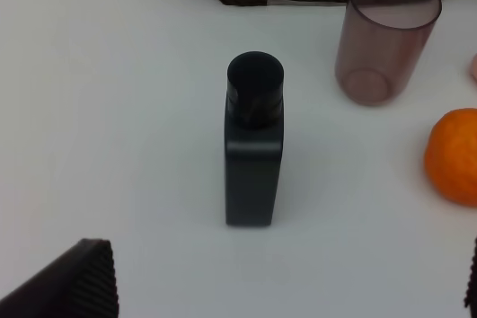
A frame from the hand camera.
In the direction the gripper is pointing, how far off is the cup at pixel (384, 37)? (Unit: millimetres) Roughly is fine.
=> The cup at pixel (384, 37): 278 mm.
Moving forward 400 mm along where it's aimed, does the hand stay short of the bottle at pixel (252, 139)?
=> no
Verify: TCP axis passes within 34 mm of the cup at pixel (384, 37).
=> no
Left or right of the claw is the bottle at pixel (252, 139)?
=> Easy: left.
